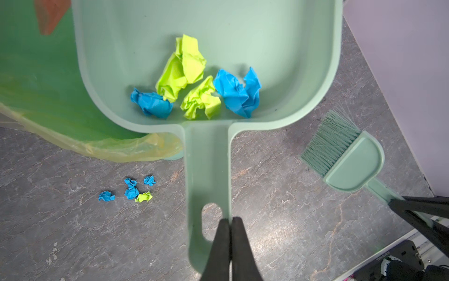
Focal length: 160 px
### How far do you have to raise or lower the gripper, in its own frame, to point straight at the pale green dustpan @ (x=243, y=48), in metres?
Shift 0.091 metres up.

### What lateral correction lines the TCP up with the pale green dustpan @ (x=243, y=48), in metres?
Something like 0.014 metres to the right.

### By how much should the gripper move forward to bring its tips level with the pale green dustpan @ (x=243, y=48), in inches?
Roughly 3.1 inches ahead of the tips.

